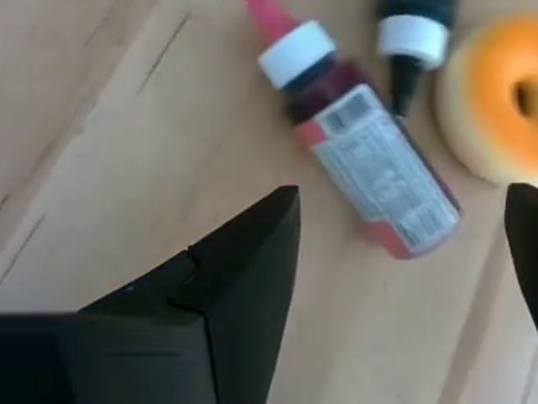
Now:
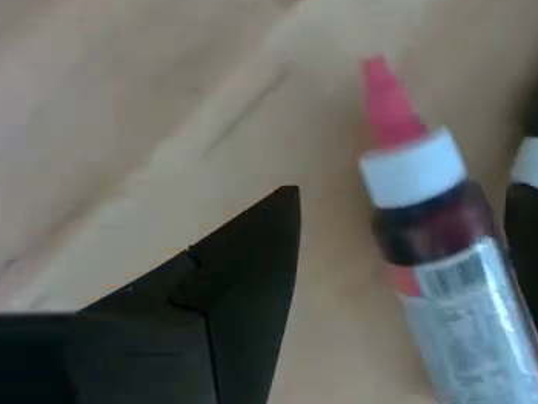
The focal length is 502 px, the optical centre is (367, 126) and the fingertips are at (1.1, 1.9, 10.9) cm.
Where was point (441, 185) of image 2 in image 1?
[318, 54]
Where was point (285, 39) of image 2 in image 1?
out of view
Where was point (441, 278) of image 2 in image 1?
[337, 118]
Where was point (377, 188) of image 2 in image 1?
[274, 74]
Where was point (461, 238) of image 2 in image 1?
[342, 87]
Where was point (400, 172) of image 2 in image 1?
[286, 54]
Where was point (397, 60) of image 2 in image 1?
out of view
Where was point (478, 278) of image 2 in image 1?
[363, 112]
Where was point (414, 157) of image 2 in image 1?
[293, 40]
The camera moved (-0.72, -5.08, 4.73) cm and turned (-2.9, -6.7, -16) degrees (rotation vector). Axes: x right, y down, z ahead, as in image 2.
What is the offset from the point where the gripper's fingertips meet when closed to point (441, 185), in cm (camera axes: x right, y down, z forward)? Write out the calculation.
Match in image 1: (318, 54)
Lens distortion: small
Without the rotation = (318, 54) rotated by (2.9, 6.7, 16) degrees = (401, 26)
Disparity in y = 26 - 185 = -159 px
Pixels from centre = 26 - 126 = -100 px
Depth = (focal length × move down - pixels from centre × move ahead) / disparity = (502 × (-5.08) - (-100) × 4.73) / (-159) = (-2550.16 - (-473)) / (-159) = -2077.16 / (-159) = 13.1 cm
Right of the camera = (x - centre x) × depth / focal length = (441 - 367) × 13.1 / 502 = 1.9 cm
Down from the camera = (y - centre y) × depth / focal length = (185 - 126) × 13.1 / 502 = 1.5 cm
Offset = (right, down, depth) - fingertips = (1.9, 1.5, 13.1) - (1.1, 1.9, 10.9) = (0.8, -0.4, 2.2) cm
If I closed now, would that point be between the fingertips? no
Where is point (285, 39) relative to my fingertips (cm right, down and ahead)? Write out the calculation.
Match in image 1: out of view, so can't triangulate
Depth by eye ≈ 14.8 cm
Right of the camera = (x - centre x) × depth / focal length = (285 - 367) × 14.8 / 502 = -2.4 cm
Down from the camera = (y - centre y) × depth / focal length = (39 - 126) × 14.8 / 502 = -2.6 cm
Offset = (right, down, depth) - fingertips = (-2.4, -2.6, 14.8) - (1.1, 1.9, 10.9) = (-3.5, -4.5, 3.9) cm
If I closed now, would that point be between the fingertips? no
